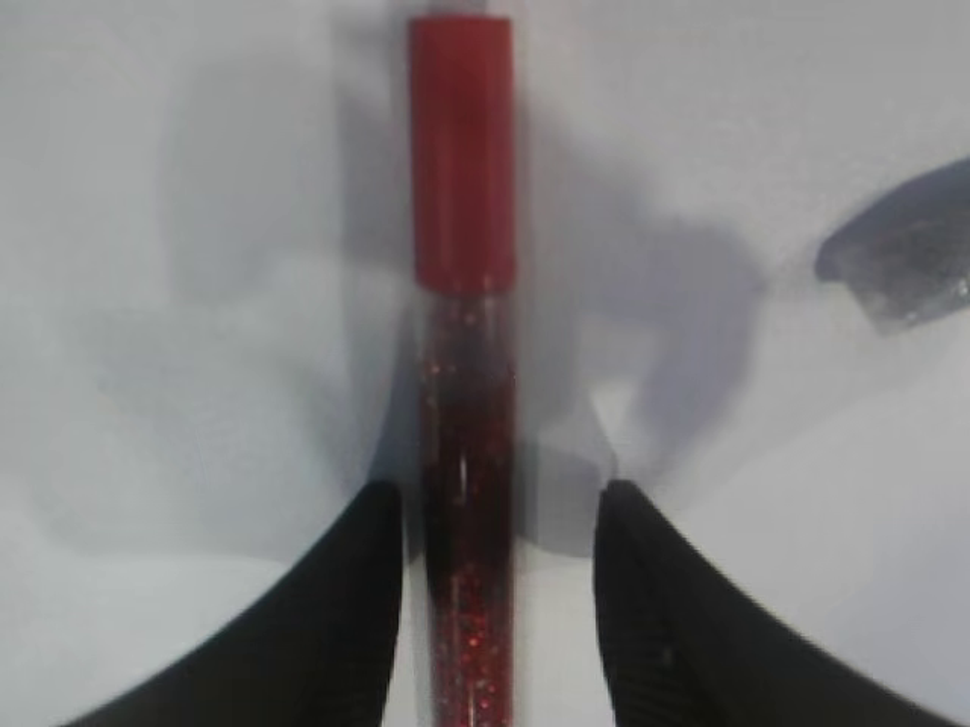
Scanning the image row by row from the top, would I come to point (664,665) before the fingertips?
No.
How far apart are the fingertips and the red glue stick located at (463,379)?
Around 3.0 cm to the red glue stick located at (463,379).
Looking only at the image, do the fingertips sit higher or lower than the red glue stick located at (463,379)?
In the image, the fingertips appear lower than the red glue stick located at (463,379).
